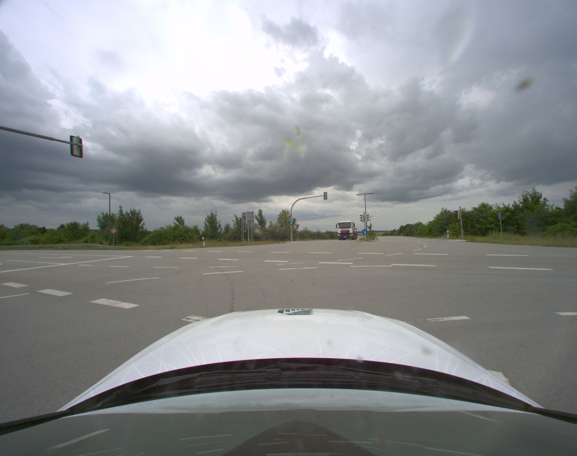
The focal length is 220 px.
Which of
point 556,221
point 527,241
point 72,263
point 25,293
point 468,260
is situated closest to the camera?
point 25,293

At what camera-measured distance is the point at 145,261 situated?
1251 centimetres

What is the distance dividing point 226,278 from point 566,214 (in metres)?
33.9

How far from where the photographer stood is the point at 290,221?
36.2 m

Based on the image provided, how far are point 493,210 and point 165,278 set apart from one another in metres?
33.5

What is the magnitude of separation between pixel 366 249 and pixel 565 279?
29.9 ft

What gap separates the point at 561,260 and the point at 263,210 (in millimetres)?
32762

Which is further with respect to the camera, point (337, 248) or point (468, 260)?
point (337, 248)

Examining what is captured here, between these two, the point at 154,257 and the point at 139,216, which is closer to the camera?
the point at 154,257

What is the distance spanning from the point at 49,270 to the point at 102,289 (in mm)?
7886

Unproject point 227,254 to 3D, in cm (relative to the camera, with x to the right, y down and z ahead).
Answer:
(-435, 185, 1438)

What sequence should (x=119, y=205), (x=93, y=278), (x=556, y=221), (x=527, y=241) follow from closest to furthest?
(x=93, y=278), (x=527, y=241), (x=556, y=221), (x=119, y=205)

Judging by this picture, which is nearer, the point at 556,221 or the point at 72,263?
the point at 72,263

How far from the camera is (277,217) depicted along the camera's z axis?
3720cm

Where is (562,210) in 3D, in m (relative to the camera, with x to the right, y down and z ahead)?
(28.24, -1.65, 22.58)

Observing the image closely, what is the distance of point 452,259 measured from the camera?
29.7 ft

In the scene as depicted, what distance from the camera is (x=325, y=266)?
8597 millimetres

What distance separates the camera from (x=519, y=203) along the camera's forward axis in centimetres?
2490

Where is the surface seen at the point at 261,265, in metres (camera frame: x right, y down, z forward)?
(-1.34, 1.67, 9.41)

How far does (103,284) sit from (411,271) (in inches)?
385

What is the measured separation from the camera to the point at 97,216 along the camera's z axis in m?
36.4

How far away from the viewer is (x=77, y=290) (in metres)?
6.14

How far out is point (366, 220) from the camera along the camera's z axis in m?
27.3
